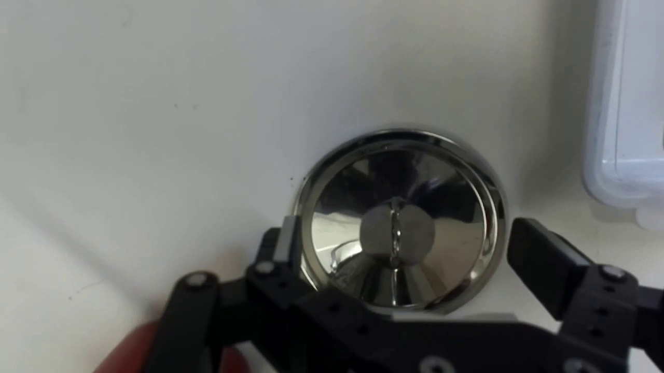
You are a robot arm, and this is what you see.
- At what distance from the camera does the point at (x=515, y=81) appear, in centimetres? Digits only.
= 16.0
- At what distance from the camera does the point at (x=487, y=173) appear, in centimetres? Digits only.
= 17.1
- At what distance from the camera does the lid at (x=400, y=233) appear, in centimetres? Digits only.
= 18.1
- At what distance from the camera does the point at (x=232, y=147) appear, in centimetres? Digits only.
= 17.8
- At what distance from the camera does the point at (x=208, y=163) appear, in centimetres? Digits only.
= 18.2
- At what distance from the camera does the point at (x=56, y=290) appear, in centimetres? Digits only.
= 20.9
